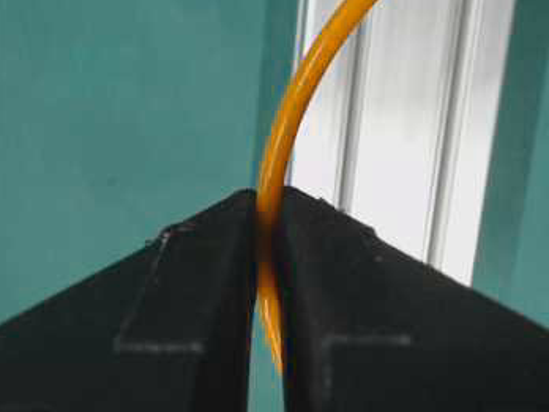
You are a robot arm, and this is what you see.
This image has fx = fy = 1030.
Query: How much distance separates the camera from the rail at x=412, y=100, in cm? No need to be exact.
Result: approx. 30 centimetres
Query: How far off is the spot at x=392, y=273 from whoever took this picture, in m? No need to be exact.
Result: approx. 0.10 metres
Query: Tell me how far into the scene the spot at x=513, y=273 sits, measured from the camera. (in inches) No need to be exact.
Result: approx. 14 inches
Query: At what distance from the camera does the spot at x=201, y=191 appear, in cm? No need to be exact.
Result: approx. 34 centimetres
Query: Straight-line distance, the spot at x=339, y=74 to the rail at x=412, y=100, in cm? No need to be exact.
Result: approx. 2 centimetres
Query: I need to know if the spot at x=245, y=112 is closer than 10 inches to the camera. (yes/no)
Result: no
